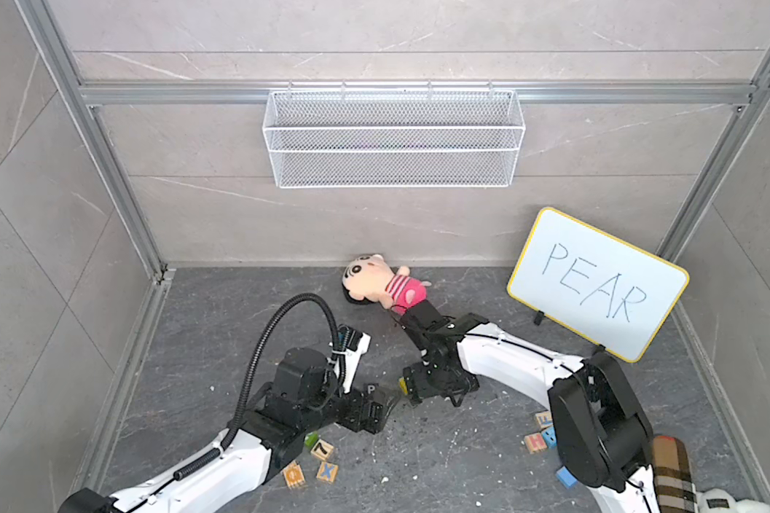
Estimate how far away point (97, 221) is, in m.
1.051
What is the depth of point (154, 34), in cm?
87.2
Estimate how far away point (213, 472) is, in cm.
54.1
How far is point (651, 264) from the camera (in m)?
0.969
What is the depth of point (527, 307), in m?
1.141
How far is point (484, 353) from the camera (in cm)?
70.6
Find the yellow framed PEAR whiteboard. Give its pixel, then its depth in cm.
(622, 298), 101.9 cm
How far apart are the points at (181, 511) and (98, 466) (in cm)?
57.6
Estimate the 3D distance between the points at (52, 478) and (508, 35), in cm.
106.3
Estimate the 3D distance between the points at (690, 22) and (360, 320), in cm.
78.4
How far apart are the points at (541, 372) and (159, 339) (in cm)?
81.1
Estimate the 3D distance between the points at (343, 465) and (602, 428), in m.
0.477
